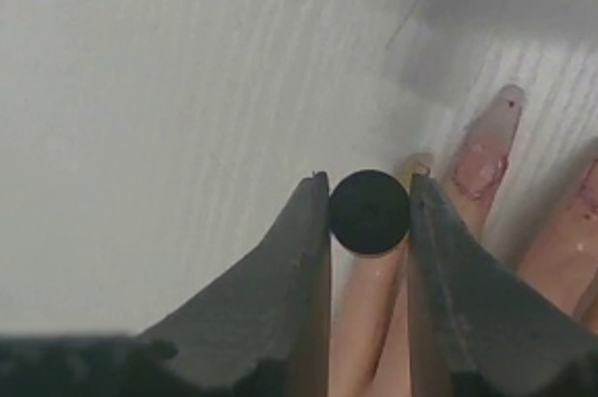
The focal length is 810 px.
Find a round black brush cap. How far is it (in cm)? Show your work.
Location: (367, 211)
Endpoints: (369, 170), (369, 257)
Size in the image = 257 - 170 = 87 px
Actual size: about 1.5 cm
Depth = focal length * actual size / size in the image = 810 * 1.5 / 87 = 14.0 cm
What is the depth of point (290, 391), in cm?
6.3
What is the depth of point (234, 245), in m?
0.229
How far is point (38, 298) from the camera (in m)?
0.265
